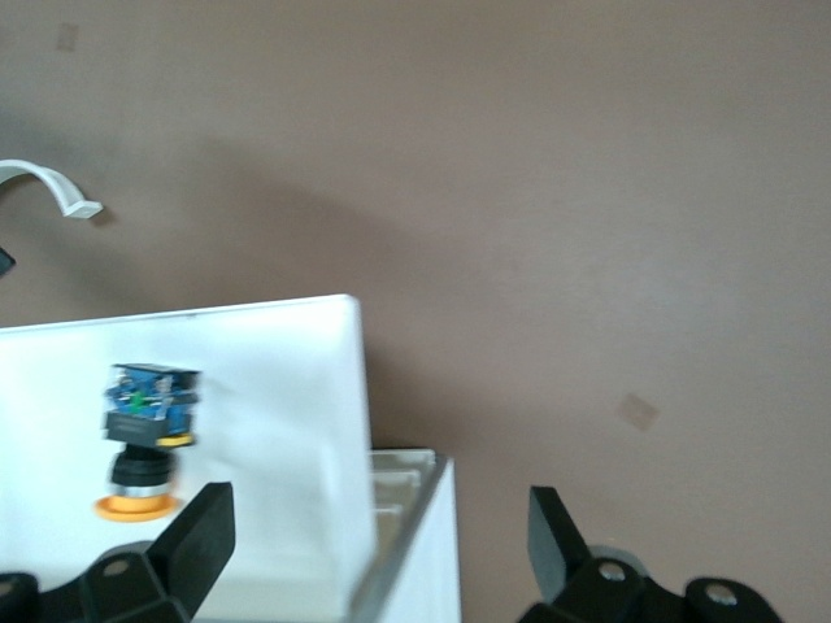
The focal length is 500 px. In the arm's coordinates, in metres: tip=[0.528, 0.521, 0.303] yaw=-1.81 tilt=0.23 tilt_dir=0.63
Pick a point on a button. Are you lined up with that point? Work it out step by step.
Button: pixel (149, 435)
Where the gripper would land: (463, 388)
Offset right in the image ≈ -0.140 m
Offset up in the image ≈ 0.002 m
Image right, in the arm's axes = (cos(yaw), sin(yaw)) = (cos(-1.81), sin(-1.81)) = (-0.237, -0.972)
Image up, in the arm's axes = (-sin(yaw), cos(yaw)) = (0.972, -0.237)
Move = offset right × image right + offset up × image up = -0.140 × (-0.237, -0.972) + 0.002 × (0.972, -0.237) = (0.035, 0.136) m
Goal = tip + move = (0.528, 0.521) + (0.035, 0.136) = (0.563, 0.657) m
Length of the move = √(0.035² + 0.136²) = 0.140 m
Lined up (within 0.02 m)? 0.140 ≥ 0.02, so no
